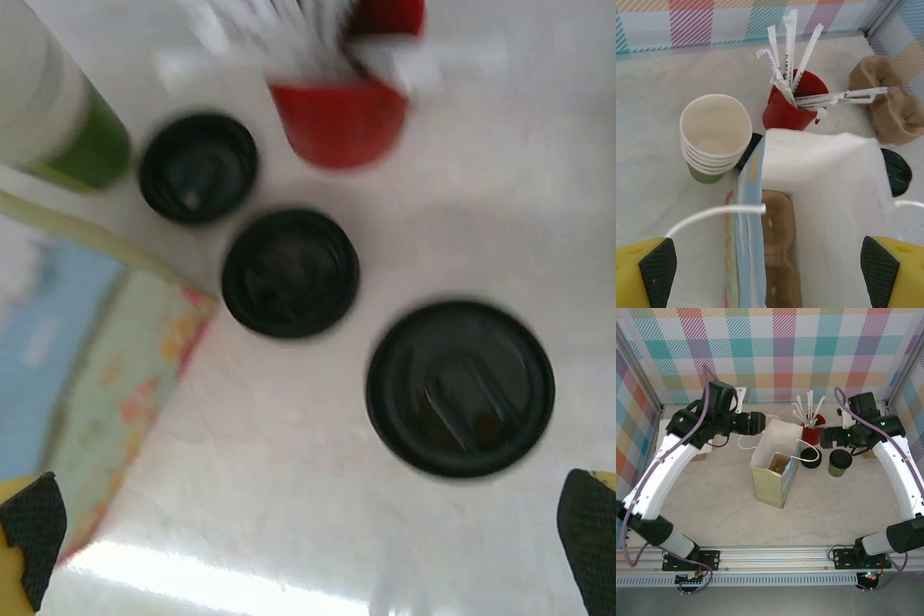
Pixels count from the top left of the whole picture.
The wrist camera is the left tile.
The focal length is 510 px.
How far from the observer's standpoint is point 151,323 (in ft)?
0.920

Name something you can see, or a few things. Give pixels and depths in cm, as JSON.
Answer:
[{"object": "lidded takeout coffee", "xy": [459, 388], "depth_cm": 23.2}]

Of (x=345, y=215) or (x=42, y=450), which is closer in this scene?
(x=42, y=450)

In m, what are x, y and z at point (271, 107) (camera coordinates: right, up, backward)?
(-0.028, 0.153, -0.385)

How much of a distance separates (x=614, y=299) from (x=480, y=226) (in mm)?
101

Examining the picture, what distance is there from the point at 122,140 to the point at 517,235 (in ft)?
0.949

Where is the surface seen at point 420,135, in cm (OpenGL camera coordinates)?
(8.2, 12.6, -36.9)

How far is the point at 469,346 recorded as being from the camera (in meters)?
0.233

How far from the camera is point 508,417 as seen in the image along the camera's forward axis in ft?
0.745

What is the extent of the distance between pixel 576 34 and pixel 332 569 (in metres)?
0.417

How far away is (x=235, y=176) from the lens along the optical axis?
1.228ft

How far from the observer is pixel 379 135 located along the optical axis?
12.69 inches

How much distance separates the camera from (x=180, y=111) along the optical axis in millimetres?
393

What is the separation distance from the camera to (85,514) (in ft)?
1.078

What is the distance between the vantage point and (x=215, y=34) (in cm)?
18.8

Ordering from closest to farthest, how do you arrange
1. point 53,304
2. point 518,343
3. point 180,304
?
point 53,304 → point 518,343 → point 180,304

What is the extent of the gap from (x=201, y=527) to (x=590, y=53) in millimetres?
437
